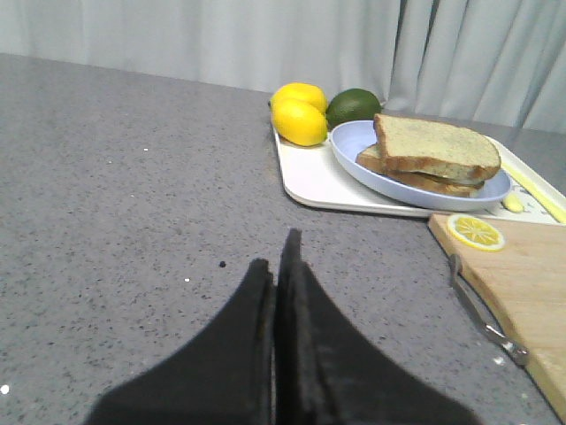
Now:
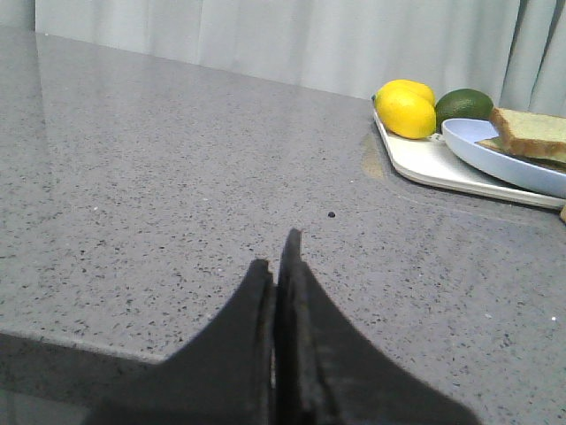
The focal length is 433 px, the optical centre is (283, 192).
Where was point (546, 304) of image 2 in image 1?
[399, 336]
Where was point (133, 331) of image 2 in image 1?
out of view
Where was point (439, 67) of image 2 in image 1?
[334, 57]
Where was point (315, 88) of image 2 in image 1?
[215, 83]
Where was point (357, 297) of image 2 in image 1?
hidden
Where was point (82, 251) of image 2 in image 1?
out of view
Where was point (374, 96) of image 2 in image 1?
[270, 102]
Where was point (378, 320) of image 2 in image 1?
hidden
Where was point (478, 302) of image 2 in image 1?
hidden
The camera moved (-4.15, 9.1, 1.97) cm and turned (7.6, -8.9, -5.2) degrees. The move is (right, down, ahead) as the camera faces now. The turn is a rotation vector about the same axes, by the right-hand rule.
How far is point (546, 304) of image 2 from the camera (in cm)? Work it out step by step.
Same point in image 1: (399, 336)
Lens distortion: small
Corrected for the turn = (399, 336) rotated by (-7.6, 8.9, 5.2) degrees = (466, 428)
Shift in y = 428 − 304 = 124 px
Pixels from centre = 428 − 192 = 236 px
Depth = (focal length × move down − pixels from centre × move ahead) ÷ shift = (433 × 9.1 − 236 × 1.97) ÷ 124 = (3940.3 − 464.92) ÷ 124 = 3475.38 ÷ 124 = 28.0 cm
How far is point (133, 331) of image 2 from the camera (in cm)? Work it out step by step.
Same point in image 1: out of view, so can't triangulate
Depth ≈ 20.0 cm
